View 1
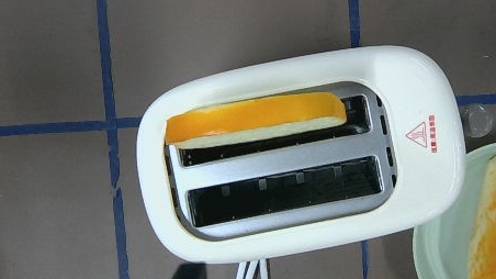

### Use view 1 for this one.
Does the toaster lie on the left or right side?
right

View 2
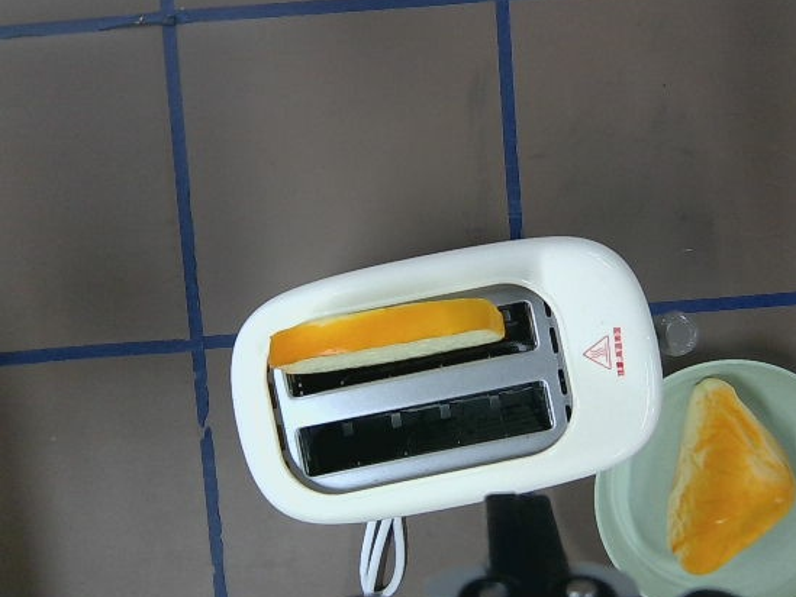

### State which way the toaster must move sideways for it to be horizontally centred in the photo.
left

